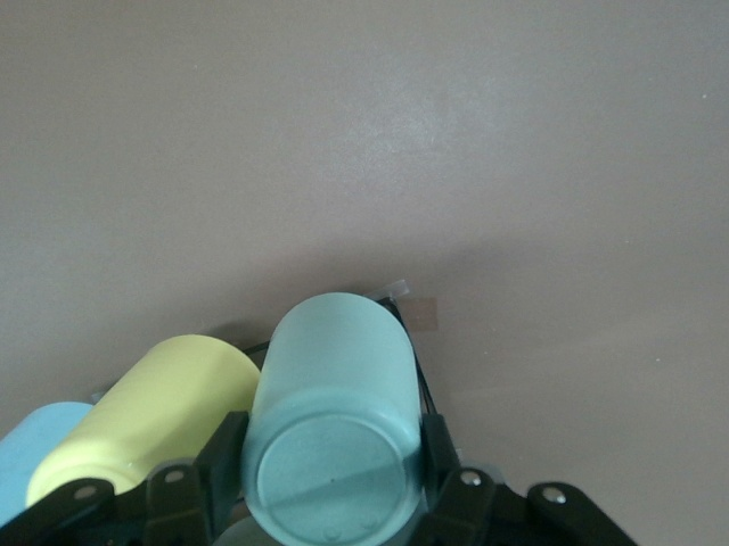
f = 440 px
pixel column 598, row 461 z-depth ... 0.32m.
true distance pixel column 408, row 476 to pixel column 493, row 418 ... 0.21m.
depth reading for pixel column 408, row 476 ... 0.13m.
distance to pixel column 493, row 418 minus distance to the sage green cup at column 333, row 437 ... 0.19m.
camera depth of pixel column 197, row 17 ... 0.27m.
the sage green cup at column 333, row 437 to pixel column 594, row 387 straight line ... 0.25m.
camera range to pixel column 333, row 81 ... 0.28m.
pixel column 293, row 79 range from camera ... 0.28m.
